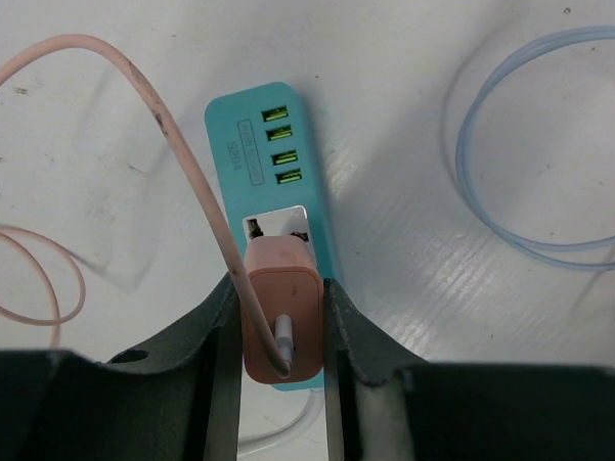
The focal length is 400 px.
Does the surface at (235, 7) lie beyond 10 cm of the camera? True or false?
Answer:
True.
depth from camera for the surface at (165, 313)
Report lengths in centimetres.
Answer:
The depth is 25.6 cm.
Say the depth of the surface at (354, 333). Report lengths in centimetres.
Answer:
Roughly 9.1 cm.
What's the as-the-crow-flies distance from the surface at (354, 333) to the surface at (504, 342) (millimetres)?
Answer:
Straight line: 173 mm.
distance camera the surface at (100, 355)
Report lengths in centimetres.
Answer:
Close to 26.8 cm.
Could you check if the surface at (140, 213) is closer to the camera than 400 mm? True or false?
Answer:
True.
